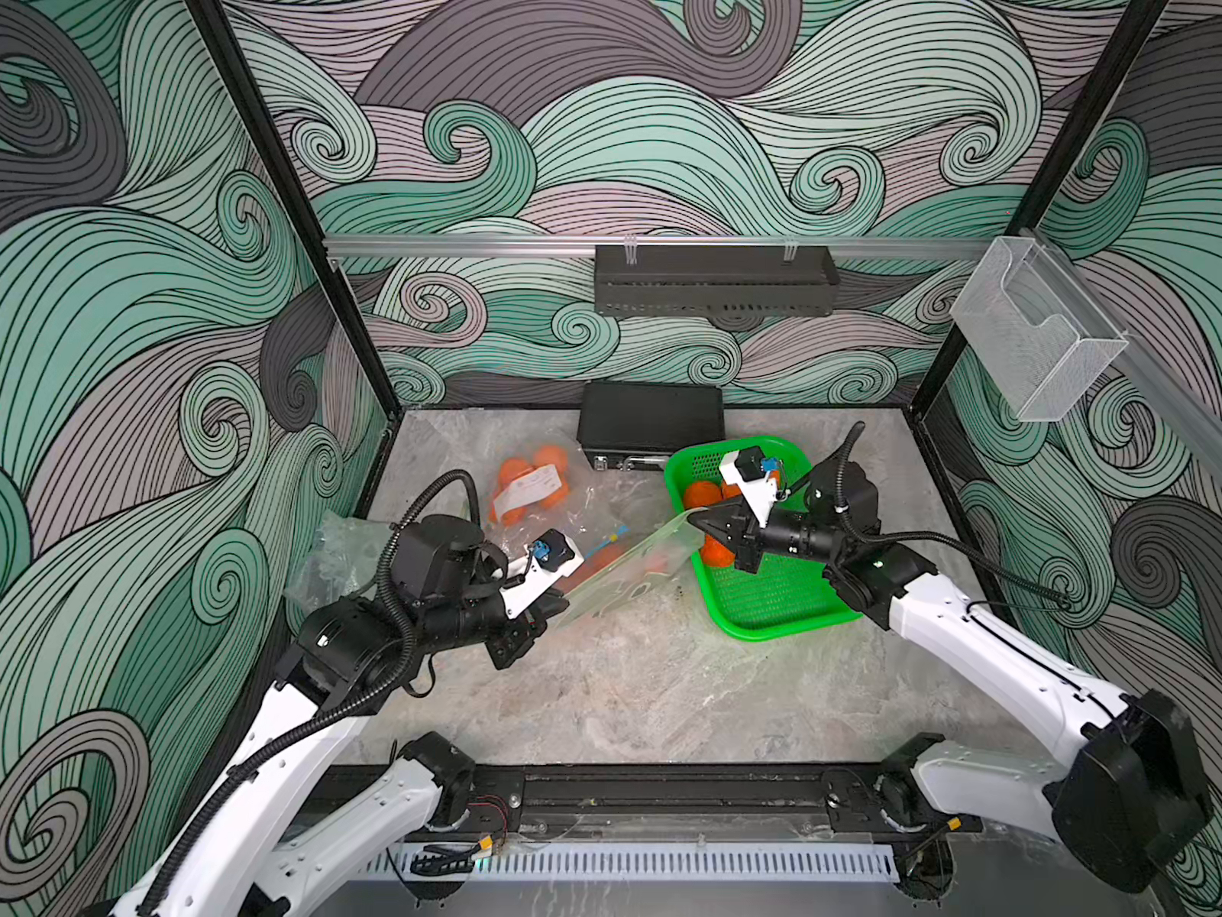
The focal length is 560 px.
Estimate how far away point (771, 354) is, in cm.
117.9
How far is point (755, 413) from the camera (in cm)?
124.2
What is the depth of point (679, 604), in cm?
93.8
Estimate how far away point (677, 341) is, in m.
1.157
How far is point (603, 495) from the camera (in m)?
1.078
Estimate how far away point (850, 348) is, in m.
1.171
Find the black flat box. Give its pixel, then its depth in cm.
(609, 416), 114.6 cm
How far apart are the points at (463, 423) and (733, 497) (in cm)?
73.1
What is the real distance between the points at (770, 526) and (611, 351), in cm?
63.6
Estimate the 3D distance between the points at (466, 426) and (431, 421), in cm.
7.6
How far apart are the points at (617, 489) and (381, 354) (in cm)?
57.3
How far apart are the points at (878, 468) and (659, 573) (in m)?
0.564
